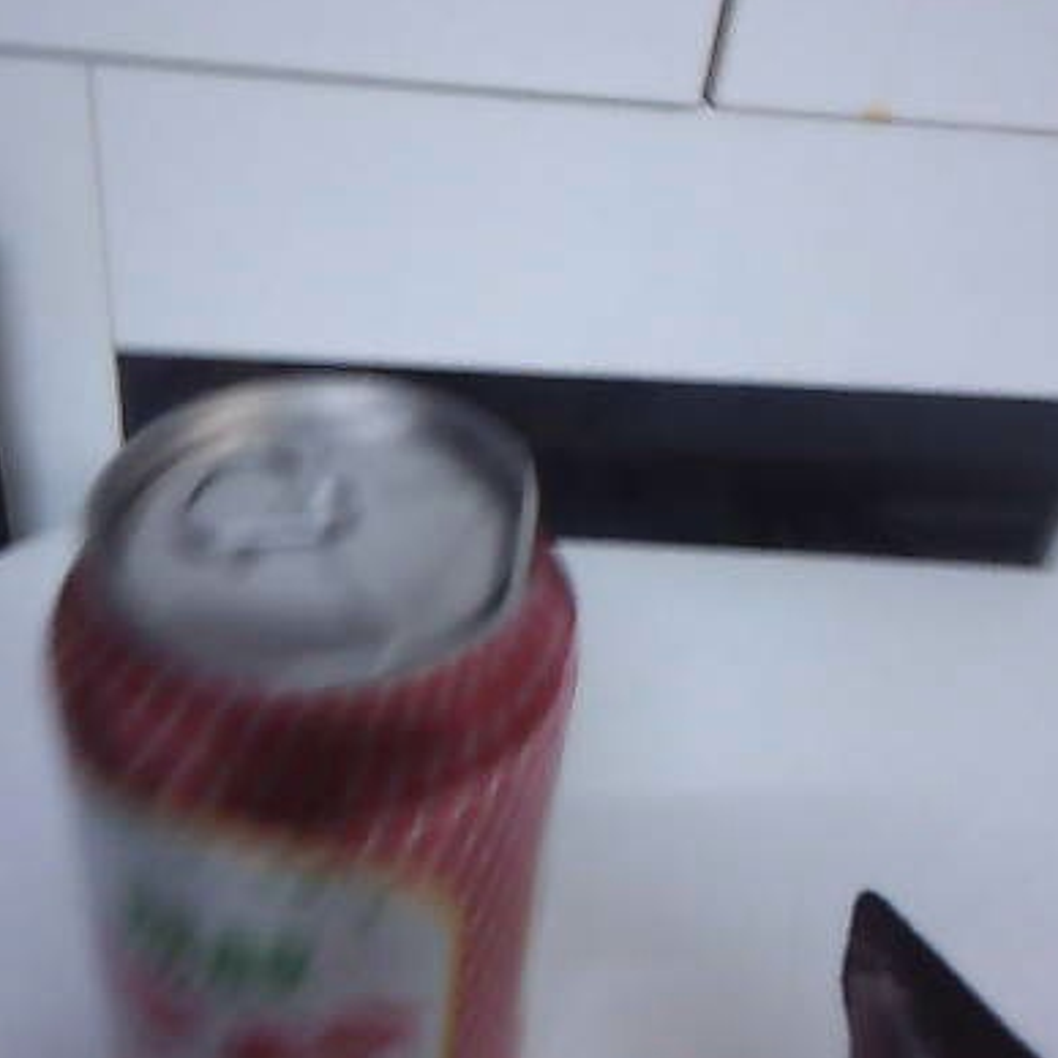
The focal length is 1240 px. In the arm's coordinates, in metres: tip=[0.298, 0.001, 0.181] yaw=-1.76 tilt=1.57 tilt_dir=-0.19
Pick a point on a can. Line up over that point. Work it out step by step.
Can: at (314, 726)
Going straight down, the gripper lands: below the image
Error right in the image: about -0.010 m
Error up in the image: about 0.034 m
Image right, in the arm's axes = (cos(yaw), sin(yaw)) = (cos(-1.76), sin(-1.76)) = (-0.188, -0.982)
Image up, in the arm's axes = (-sin(yaw), cos(yaw)) = (0.982, -0.188)
Move = error right * image right + error up * image up = -0.010 * (-0.188, -0.982) + 0.034 * (0.982, -0.188) = (0.035, 0.003) m
Goal = tip + move = (0.298, 0.001) + (0.035, 0.003) = (0.333, 0.004) m
Distance to move = sqrt(0.035^2 + 0.003^2) = 0.035 m
Lined up before the move (within 0.02 m)? 0.035 >= 0.02, so no
